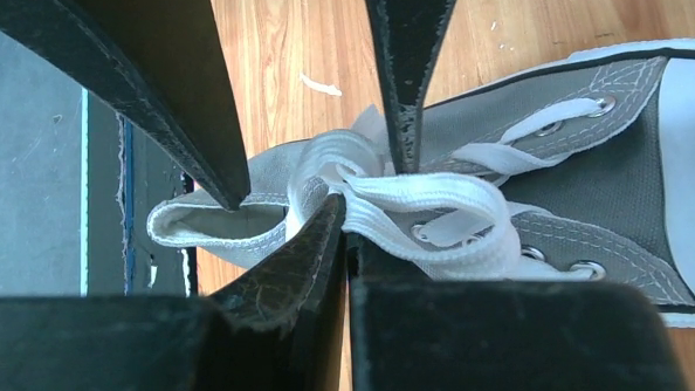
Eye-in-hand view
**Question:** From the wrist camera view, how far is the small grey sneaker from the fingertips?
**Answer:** My estimate: 0.086 meters.

